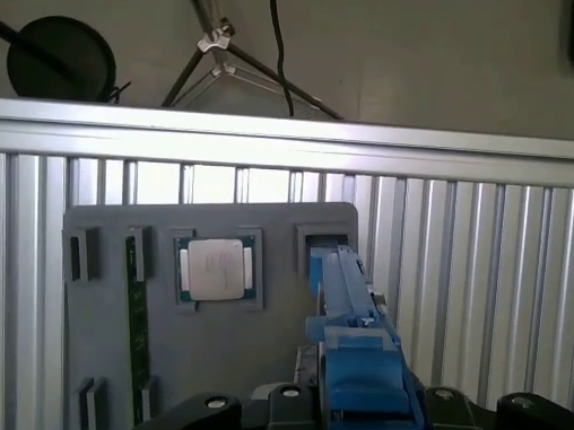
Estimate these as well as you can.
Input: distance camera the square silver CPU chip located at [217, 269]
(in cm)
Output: It's about 31.0 centimetres away.
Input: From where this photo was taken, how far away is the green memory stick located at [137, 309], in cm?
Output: Maybe 30.6 centimetres.
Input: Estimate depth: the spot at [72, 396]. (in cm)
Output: I'd estimate 30.2 centimetres.
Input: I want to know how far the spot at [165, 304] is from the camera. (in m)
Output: Approximately 0.319 metres.
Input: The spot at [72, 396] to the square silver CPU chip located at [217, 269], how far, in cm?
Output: Looks like 12.8 centimetres.
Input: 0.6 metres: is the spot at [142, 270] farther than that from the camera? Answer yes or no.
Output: no
